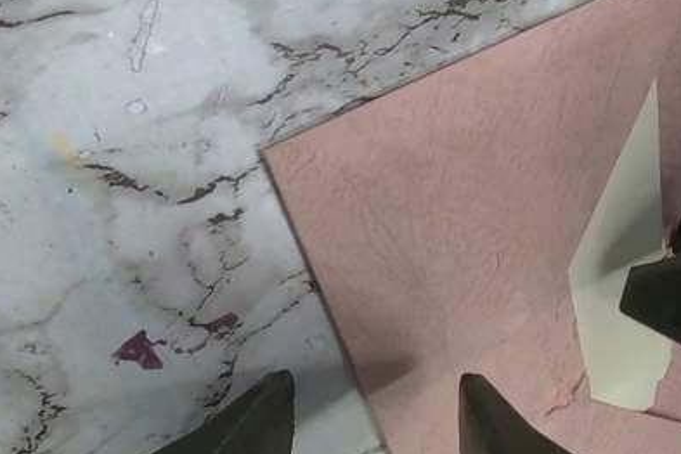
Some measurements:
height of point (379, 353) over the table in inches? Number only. 0.0
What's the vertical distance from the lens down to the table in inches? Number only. 5.1
